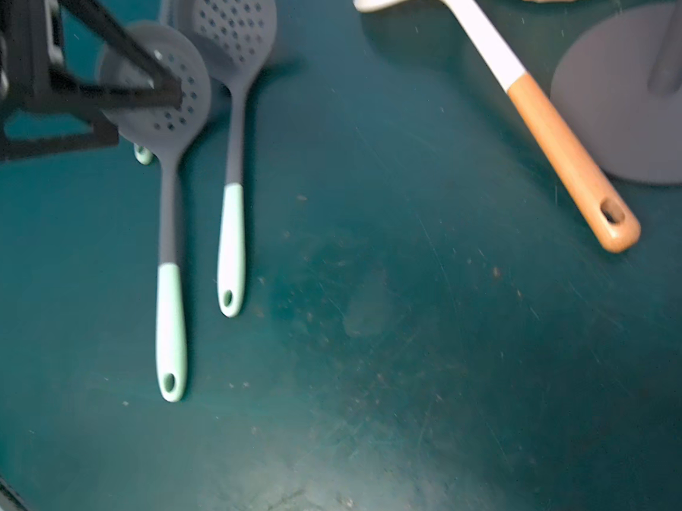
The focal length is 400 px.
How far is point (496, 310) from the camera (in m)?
0.256
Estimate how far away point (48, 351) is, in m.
0.352
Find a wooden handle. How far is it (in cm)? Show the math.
Location: (610, 218)
Edge pixels: (515, 81), (629, 246)
Span in pixels = sqrt((629 - 515)^2 + (246 - 81)^2) = 201 px
Real span: about 12.5 cm
Distance from the camera = focal length * real span / span in pixels = 400 * 12.5 / 201 = 24.9 cm
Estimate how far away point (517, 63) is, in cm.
26.8
